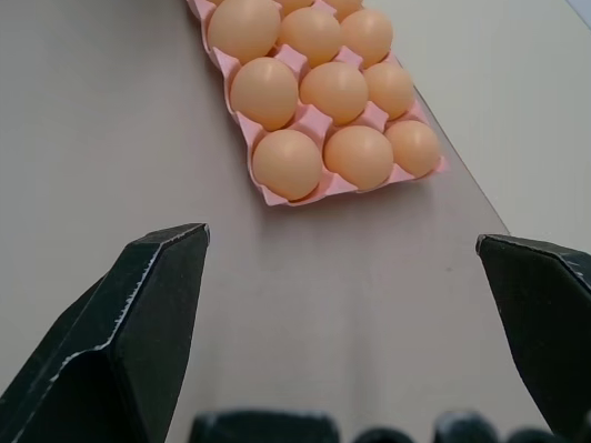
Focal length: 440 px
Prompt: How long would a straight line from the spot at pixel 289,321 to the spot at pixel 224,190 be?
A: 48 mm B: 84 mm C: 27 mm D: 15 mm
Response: B

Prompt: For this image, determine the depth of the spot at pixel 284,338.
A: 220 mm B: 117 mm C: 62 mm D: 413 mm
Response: A

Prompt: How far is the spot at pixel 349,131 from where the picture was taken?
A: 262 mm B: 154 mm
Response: A

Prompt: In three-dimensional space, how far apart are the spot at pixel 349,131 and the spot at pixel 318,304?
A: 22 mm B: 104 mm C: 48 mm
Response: B

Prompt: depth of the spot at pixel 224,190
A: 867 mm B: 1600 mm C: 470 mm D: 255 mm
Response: D

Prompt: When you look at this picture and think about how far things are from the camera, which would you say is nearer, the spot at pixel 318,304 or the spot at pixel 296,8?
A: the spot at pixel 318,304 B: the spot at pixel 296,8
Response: A

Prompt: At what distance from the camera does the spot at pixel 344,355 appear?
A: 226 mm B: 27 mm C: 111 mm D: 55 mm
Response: A

